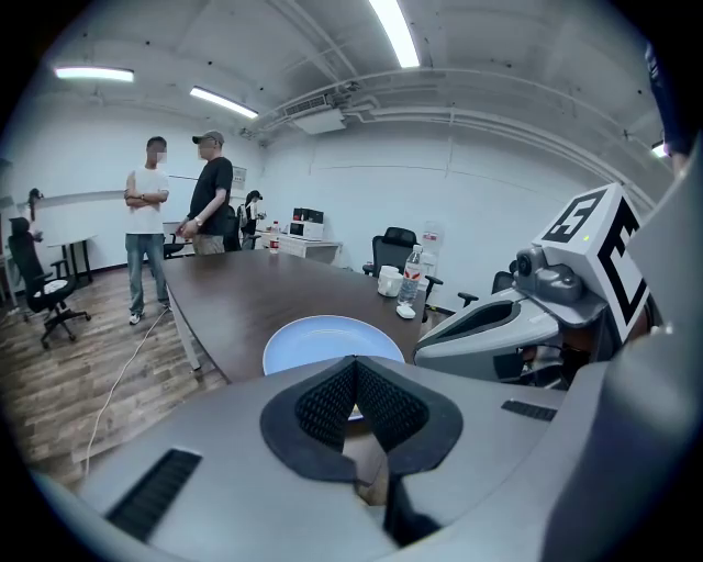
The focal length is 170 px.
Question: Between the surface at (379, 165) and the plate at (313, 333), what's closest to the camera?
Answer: The plate at (313, 333).

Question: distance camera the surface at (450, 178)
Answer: About 2.3 meters.

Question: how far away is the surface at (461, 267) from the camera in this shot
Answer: About 2.4 meters.

